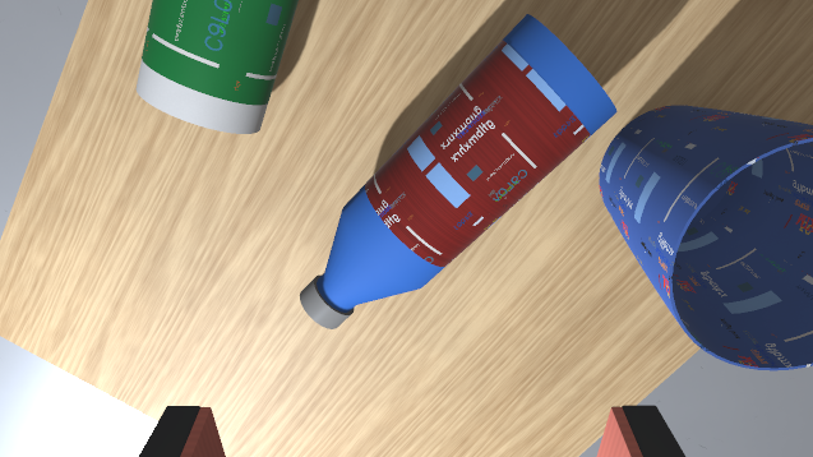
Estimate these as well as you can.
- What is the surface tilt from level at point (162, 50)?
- approximately 24°
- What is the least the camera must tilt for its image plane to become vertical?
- approximately 70°
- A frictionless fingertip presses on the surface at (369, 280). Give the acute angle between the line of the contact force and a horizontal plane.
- approximately 63°
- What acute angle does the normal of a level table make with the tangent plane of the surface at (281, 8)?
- approximately 22°
